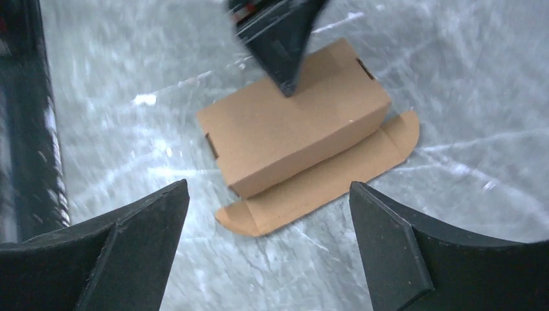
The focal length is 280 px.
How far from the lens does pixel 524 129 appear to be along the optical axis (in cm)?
30.8

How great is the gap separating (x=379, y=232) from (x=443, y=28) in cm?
35.6

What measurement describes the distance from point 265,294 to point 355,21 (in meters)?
0.35

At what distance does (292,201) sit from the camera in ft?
1.01

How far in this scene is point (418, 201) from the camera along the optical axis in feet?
0.98

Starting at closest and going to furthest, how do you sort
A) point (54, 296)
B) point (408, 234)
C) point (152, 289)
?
point (54, 296), point (408, 234), point (152, 289)

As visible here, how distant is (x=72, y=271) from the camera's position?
0.220ft

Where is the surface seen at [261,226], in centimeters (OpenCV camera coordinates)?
(-1.9, 7.7, 29.8)

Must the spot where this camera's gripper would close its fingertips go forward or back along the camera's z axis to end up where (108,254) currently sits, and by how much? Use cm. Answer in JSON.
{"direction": "back", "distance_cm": 6.8}

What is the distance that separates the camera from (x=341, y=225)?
298 millimetres

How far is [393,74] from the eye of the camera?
0.34 meters

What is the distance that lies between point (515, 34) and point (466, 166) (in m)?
0.19

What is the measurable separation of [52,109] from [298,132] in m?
0.34

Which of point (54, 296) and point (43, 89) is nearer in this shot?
point (54, 296)

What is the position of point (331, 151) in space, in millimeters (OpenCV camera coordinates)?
(55, -3, 303)

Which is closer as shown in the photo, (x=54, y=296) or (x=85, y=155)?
(x=54, y=296)

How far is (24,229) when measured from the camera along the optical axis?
0.33 meters

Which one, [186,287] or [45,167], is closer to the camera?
[186,287]

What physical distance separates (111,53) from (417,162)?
42.7cm

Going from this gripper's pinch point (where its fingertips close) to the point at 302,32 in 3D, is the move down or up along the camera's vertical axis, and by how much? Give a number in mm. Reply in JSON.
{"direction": "up", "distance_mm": 121}

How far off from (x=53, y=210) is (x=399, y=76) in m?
0.45

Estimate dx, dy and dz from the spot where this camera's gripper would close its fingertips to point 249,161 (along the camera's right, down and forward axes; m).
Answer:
(-0.023, -0.012, 0.120)

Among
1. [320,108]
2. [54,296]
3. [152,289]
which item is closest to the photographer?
[54,296]

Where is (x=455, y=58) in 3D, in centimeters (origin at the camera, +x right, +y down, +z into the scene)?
(21.5, -11.7, 34.1)

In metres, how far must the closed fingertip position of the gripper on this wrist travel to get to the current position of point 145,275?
0.07

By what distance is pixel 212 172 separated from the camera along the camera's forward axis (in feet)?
1.08

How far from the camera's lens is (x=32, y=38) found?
1.342 feet
